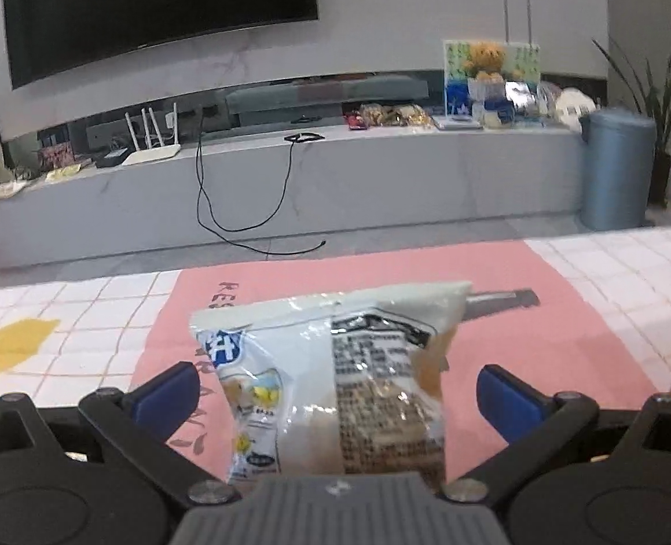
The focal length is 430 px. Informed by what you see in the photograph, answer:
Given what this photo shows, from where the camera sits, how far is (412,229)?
137.6cm

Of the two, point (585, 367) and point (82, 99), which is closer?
point (585, 367)

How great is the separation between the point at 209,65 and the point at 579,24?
1.42m

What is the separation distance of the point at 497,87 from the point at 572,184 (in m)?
0.42

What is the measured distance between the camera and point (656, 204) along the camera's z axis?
139.9 cm

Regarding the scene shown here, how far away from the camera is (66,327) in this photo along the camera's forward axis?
279mm

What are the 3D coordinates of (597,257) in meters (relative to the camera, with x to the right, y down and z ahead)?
(0.210, -0.011, 0.304)

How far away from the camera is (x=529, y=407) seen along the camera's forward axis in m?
0.10

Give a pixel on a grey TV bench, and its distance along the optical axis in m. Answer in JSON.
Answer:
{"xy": [296, 187], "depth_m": 1.304}

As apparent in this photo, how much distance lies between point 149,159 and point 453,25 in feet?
3.71

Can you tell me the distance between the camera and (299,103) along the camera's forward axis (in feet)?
4.77

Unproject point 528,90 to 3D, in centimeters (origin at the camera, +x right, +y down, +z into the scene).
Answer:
(68.5, -64.4, 134.0)

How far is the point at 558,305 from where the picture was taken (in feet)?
0.83

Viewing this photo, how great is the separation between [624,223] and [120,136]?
179.3 centimetres

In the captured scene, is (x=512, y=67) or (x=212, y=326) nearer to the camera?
(x=212, y=326)

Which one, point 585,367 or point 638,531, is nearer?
point 638,531

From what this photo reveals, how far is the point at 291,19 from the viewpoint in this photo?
1.21 meters

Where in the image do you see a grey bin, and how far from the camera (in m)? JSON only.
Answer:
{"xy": [616, 169], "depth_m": 1.126}

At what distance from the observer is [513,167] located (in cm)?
129.8
